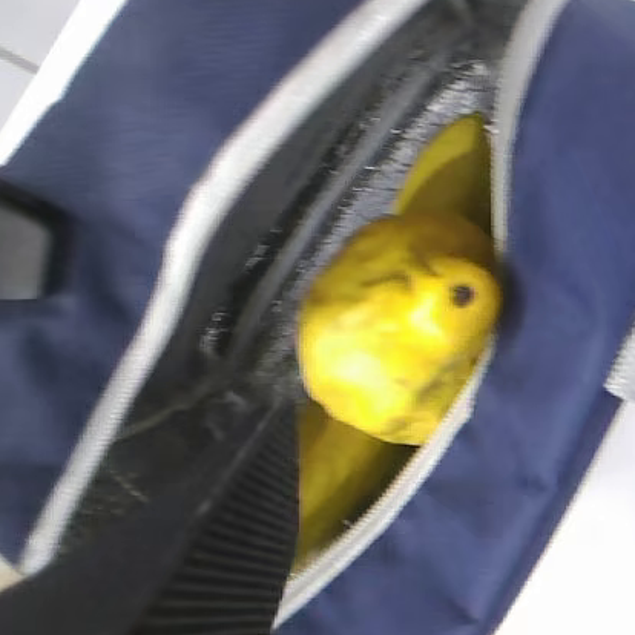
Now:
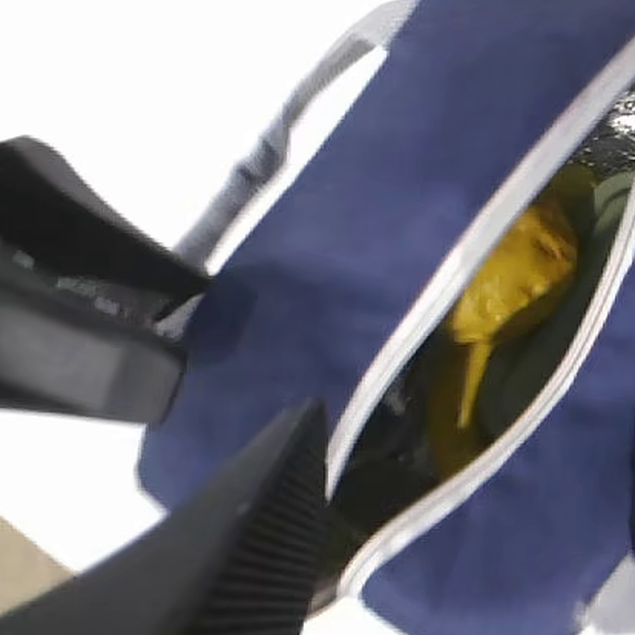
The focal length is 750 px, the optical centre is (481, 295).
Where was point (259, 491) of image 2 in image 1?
on the gripper
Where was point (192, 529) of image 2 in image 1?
on the gripper
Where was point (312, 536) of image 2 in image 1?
on the gripper
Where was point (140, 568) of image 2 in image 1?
on the gripper
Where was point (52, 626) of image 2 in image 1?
on the gripper
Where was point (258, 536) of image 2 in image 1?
on the gripper
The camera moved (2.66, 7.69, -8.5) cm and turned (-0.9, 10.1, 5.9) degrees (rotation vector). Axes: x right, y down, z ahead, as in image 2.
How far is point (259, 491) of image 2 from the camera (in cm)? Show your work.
Match in image 1: it moves with the camera, so can't triangulate
Estimated depth ≈ 9.0 cm
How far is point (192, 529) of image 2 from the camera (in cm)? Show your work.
Match in image 1: it moves with the camera, so can't triangulate
Estimated depth ≈ 8.2 cm
